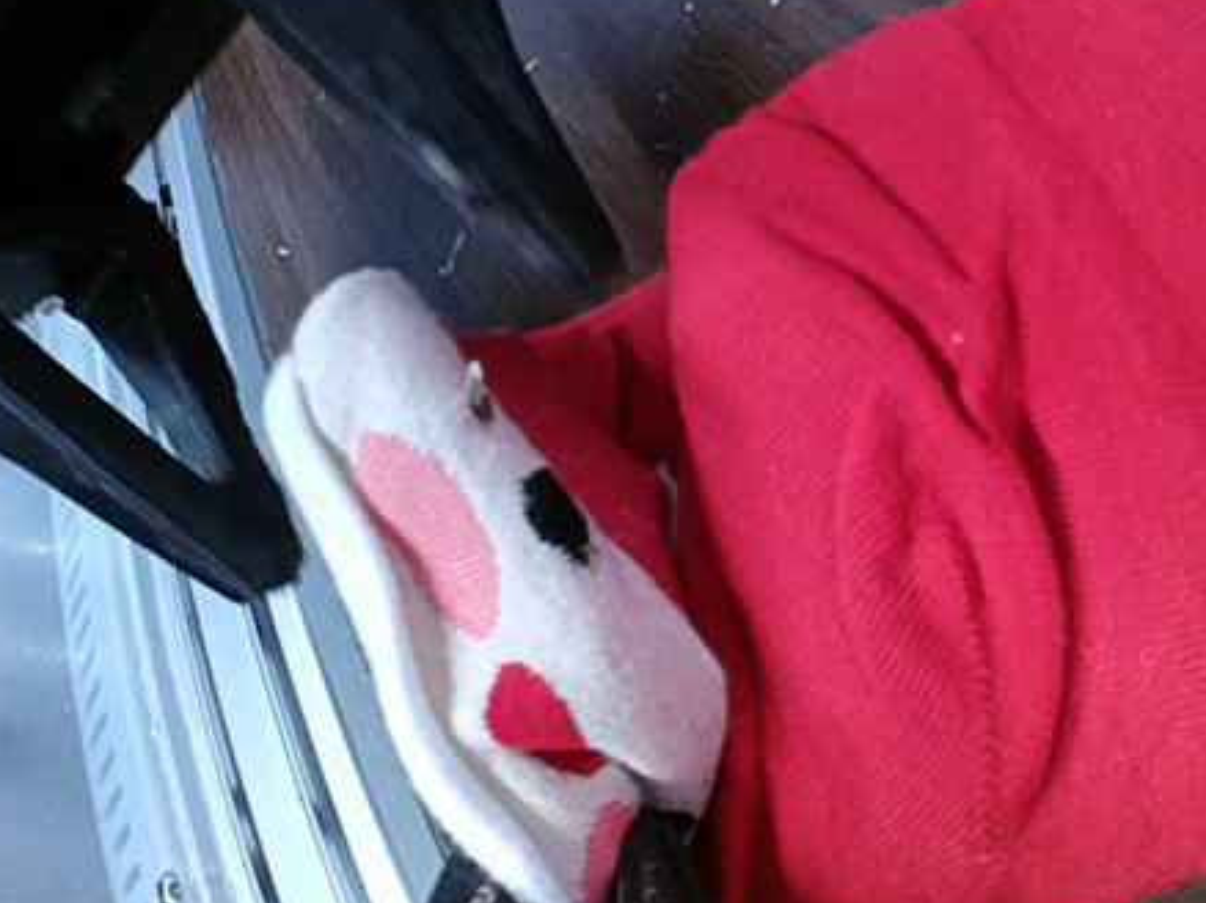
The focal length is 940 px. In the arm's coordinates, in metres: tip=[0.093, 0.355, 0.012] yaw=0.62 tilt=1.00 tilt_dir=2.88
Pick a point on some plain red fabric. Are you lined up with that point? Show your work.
Plain red fabric: pixel (1020, 362)
Going straight down, the gripper lands at: (642, 839)
Error right in the image ≈ 0.051 m
Error up in the image ≈ 0.044 m
Image right, in the arm's axes = (cos(yaw), sin(yaw)) = (cos(0.62), sin(0.62)) = (0.814, 0.581)
Image up, in the arm's axes = (-sin(yaw), cos(yaw)) = (-0.581, 0.814)
Move = error right × image right + error up × image up = 0.051 × (0.814, 0.581) + 0.044 × (-0.581, 0.814) = (0.016, 0.065) m
Goal = tip + move = (0.093, 0.355) + (0.016, 0.065) = (0.109, 0.420) m
Length of the move = √(0.016² + 0.065²) = 0.067 m
Lined up (within 0.02 m)? 0.067 ≥ 0.02, so no
